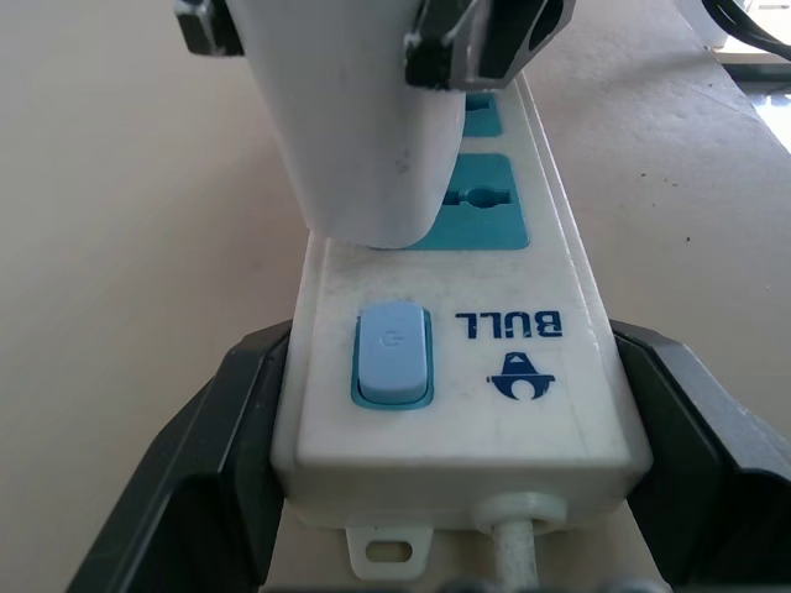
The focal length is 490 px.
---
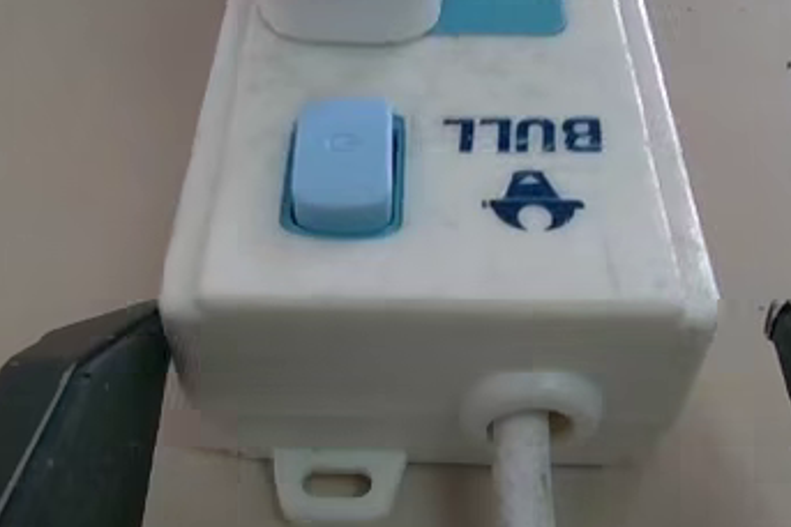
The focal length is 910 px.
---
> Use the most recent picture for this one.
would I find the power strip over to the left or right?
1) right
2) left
1
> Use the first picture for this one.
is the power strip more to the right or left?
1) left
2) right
2
